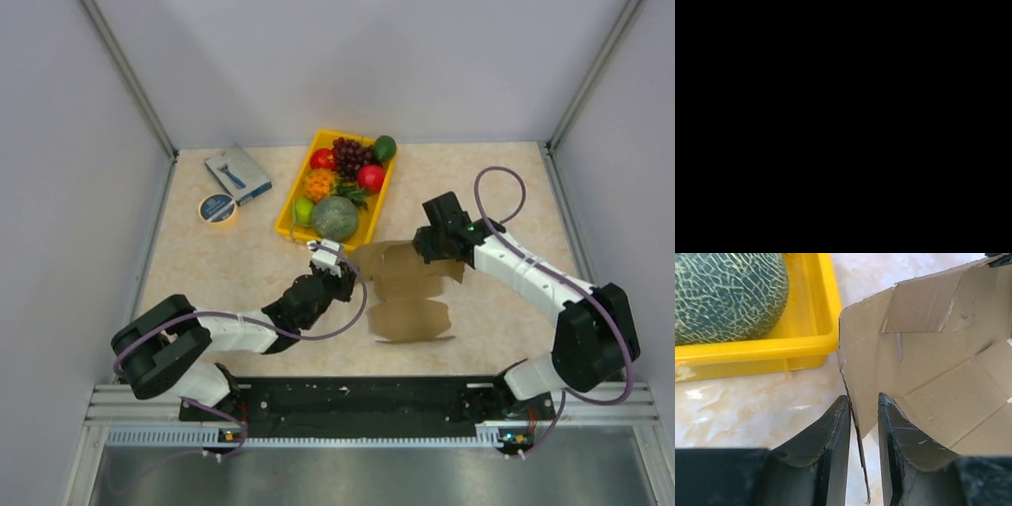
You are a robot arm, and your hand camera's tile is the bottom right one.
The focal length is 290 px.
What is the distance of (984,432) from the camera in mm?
260

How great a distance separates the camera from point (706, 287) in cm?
17.7

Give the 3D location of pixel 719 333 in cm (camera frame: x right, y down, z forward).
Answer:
(-8.6, -3.2, 20.1)

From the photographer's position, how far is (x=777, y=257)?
0.213 metres

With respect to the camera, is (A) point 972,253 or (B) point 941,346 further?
(A) point 972,253

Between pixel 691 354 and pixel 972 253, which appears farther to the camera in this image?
pixel 972 253

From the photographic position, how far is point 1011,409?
277 millimetres

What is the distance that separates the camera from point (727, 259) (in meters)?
0.178

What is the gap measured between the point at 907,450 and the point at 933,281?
0.437ft

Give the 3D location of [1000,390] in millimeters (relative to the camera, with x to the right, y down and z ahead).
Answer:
(164, 11, 286)

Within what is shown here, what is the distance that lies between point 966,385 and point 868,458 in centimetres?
12.4

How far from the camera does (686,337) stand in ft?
0.650

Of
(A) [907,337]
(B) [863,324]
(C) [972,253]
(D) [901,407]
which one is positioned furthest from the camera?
(C) [972,253]

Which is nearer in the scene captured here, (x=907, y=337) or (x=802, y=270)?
(x=907, y=337)

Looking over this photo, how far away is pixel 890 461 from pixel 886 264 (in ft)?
1.068

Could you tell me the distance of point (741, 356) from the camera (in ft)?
0.682

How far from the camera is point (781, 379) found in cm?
26.7

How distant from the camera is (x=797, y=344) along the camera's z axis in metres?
0.214

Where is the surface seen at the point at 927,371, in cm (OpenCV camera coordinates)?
(7.8, -0.7, 26.1)

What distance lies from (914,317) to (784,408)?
0.140 meters

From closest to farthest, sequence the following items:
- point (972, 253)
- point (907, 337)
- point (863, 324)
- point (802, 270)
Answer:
point (863, 324) → point (907, 337) → point (802, 270) → point (972, 253)

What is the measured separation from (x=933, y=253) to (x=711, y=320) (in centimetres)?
31.3

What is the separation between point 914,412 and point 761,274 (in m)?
0.168
